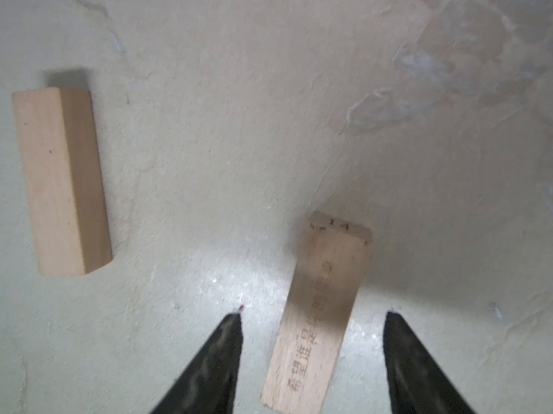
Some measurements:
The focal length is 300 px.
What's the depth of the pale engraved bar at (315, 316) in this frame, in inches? Estimated at 4.4 inches.
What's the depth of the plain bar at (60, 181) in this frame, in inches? Estimated at 4.9 inches.
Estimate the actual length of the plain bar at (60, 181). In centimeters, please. Looks like 7.5 centimeters.
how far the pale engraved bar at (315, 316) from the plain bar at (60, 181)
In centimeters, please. About 11.8 centimeters apart.
